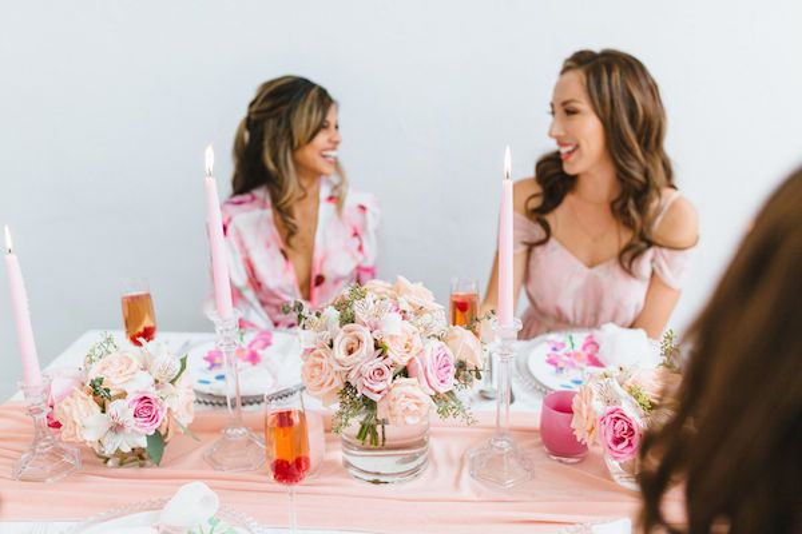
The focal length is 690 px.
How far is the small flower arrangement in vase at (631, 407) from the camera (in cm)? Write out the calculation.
Opposite edges: (668, 333), (620, 485)
True span ≈ 25.2 cm
Span in the image = √((668 - 620)² + (485 - 333)²) = 159 px
Depth = focal length · true span / span in the image = 690 · 25.2 / 159 = 109.4 cm
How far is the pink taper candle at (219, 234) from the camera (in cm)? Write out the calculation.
Opposite edges: (205, 150), (225, 321)
True span ≈ 28.0 cm
Span in the image = √((225 - 205)² + (321 - 150)²) = 172 px
Depth = focal length · true span / span in the image = 690 · 28.0 / 172 = 112.3 cm
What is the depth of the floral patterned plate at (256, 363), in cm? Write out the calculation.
Opposite edges: (188, 369), (300, 366)
True span ≈ 24.8 cm
Span in the image = √((300 - 188)² + (369 - 366)²) = 112 px
Depth = focal length · true span / span in the image = 690 · 24.8 / 112 = 152.8 cm
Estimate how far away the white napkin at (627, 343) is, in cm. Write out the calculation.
Opposite edges: (597, 343), (659, 344)
True span ≈ 13.6 cm
Span in the image = √((659 - 597)² + (344 - 343)²) = 62 px
Depth = focal length · true span / span in the image = 690 · 13.6 / 62 = 151.4 cm
